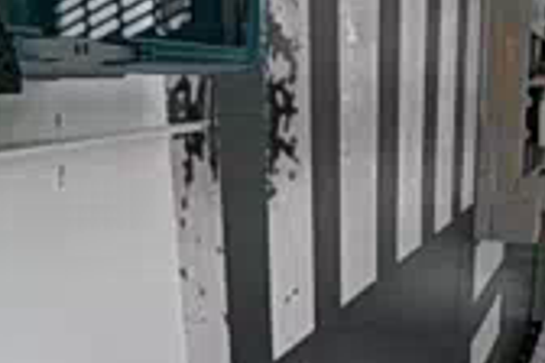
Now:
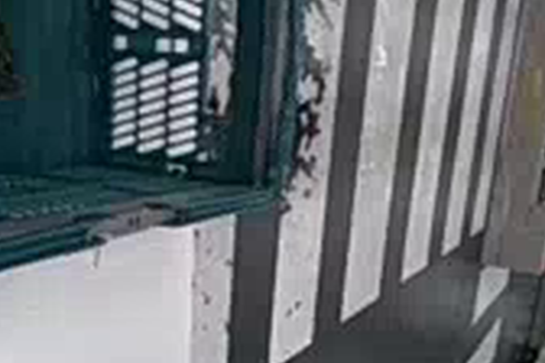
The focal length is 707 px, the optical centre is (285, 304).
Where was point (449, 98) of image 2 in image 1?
[424, 75]
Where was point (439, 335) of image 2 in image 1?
[442, 313]
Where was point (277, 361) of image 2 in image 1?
[281, 350]
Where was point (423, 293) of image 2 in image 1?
[420, 272]
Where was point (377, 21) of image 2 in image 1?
out of view
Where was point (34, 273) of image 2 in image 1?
out of view
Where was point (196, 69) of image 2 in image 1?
out of view
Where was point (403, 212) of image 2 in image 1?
[391, 190]
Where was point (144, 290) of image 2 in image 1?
[121, 217]
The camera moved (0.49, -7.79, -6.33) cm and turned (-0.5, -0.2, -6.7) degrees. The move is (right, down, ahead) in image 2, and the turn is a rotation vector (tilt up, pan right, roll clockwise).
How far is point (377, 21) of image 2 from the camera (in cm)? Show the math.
Same point in image 1: out of view, so can't triangulate
Estimated depth ≈ 300.7 cm
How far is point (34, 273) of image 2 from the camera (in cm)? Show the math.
Same point in image 1: out of view, so can't triangulate
Estimated depth ≈ 50.8 cm
